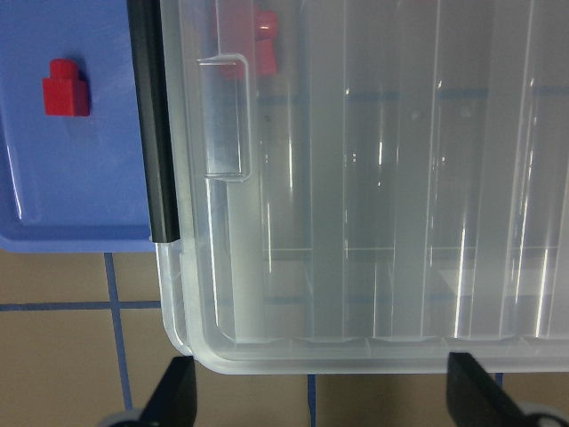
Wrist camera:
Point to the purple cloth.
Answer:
not in the image
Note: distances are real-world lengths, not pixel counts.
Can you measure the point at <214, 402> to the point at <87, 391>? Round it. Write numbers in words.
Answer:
six inches
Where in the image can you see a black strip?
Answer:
<153, 133>
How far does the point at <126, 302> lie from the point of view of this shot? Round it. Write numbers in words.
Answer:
twenty inches
